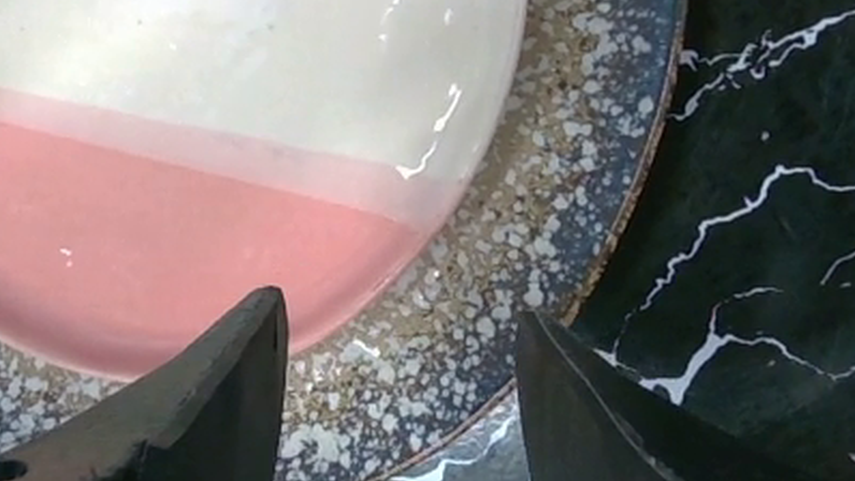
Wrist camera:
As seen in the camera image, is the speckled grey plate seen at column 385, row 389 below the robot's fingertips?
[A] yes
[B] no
[A] yes
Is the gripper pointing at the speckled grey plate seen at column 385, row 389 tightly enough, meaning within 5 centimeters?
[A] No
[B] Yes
[A] No
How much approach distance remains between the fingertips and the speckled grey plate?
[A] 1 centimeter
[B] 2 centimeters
[B] 2 centimeters
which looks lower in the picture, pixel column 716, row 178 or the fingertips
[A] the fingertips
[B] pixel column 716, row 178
[A] the fingertips
